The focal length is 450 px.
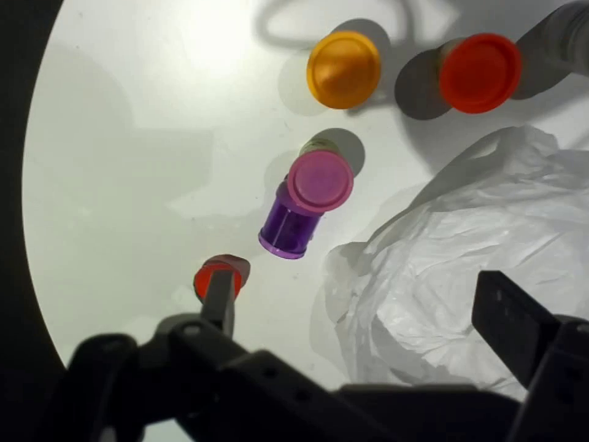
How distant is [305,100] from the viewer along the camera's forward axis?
0.374 meters

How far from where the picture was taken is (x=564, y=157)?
37.8 centimetres

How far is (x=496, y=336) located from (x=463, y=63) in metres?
0.221

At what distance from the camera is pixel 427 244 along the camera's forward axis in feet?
1.254

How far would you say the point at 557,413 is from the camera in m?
0.081

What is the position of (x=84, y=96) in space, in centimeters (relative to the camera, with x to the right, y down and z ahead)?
(-18.1, -10.8, 38.0)

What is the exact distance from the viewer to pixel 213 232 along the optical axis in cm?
43.6

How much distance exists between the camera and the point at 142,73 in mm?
369

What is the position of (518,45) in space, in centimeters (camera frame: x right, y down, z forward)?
(16.8, -13.2, 34.9)

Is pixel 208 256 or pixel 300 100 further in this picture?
pixel 208 256

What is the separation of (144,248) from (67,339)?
17.5 centimetres

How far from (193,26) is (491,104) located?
0.229 meters

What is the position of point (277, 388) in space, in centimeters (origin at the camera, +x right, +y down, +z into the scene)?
(-0.3, 3.2, 8.7)

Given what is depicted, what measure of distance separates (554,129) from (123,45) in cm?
35.6

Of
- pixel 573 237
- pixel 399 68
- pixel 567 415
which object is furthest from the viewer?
pixel 573 237

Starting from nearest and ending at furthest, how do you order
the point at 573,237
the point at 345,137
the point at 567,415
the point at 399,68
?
1. the point at 567,415
2. the point at 399,68
3. the point at 345,137
4. the point at 573,237

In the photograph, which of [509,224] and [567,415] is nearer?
[567,415]

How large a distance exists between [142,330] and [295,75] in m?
0.328

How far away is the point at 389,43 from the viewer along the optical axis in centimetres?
35.2

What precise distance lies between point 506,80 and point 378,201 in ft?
0.469

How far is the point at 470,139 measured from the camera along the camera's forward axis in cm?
38.4

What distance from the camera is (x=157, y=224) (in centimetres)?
43.6

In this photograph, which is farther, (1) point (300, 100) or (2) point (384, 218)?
(2) point (384, 218)
